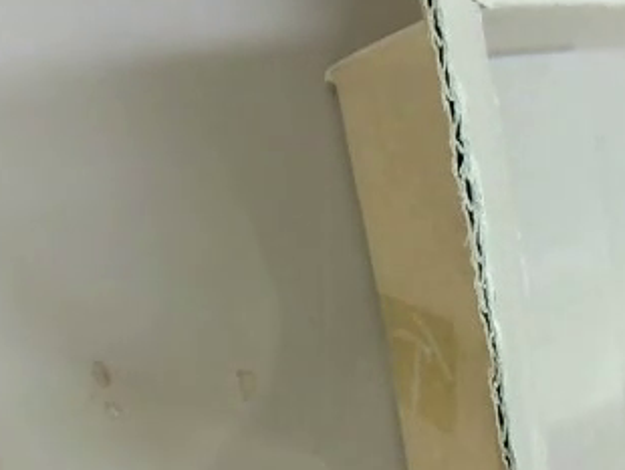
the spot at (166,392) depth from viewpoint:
27.3 centimetres.
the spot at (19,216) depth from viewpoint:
25.3 centimetres.
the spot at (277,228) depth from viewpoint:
28.8 centimetres.
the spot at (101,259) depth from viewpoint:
26.4 centimetres.
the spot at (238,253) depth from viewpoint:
28.2 centimetres.
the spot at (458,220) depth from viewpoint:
22.8 centimetres.
